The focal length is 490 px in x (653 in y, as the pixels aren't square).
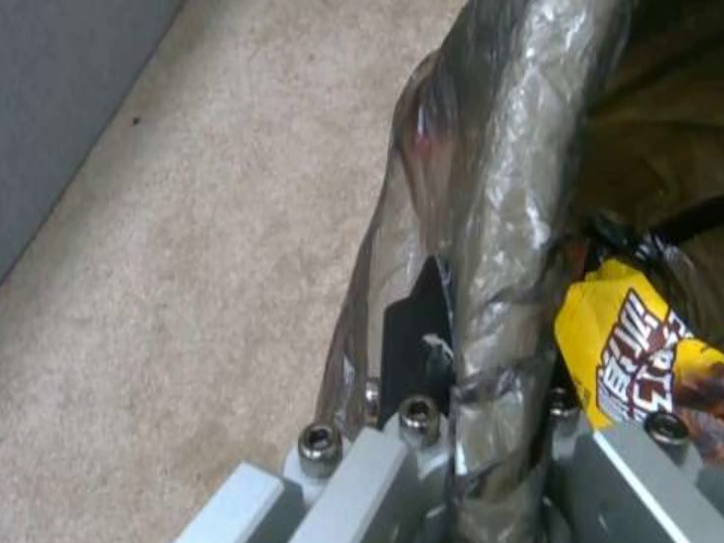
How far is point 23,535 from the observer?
1.373 feet

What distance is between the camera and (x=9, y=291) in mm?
541

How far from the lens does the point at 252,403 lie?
451 mm

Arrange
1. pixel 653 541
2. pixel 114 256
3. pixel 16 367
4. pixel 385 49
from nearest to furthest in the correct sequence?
1. pixel 653 541
2. pixel 16 367
3. pixel 114 256
4. pixel 385 49

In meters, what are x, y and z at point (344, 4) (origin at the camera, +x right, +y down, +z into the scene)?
(-0.025, -0.302, 0.748)

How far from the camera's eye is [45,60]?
1.773ft

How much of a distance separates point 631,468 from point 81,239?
2.005 feet

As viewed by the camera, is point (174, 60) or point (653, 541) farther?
point (174, 60)

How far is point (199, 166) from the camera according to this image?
608 millimetres

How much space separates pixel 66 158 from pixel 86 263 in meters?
0.11

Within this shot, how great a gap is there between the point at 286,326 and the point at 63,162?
0.33m

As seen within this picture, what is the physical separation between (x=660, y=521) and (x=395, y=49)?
2.192ft

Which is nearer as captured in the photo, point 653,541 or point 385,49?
point 653,541

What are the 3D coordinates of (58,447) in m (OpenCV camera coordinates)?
(-0.276, 0.121, 0.451)

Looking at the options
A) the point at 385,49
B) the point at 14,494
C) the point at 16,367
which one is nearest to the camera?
the point at 14,494

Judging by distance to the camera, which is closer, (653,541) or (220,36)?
(653,541)

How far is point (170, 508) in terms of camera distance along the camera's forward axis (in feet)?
1.36

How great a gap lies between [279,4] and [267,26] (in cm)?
4.4

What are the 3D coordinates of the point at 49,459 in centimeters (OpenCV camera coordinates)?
(-28.1, 12.8, 44.6)

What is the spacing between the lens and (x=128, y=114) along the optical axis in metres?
0.67

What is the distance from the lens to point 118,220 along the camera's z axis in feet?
1.89

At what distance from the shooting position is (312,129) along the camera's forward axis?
619mm

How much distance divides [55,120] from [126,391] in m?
0.26
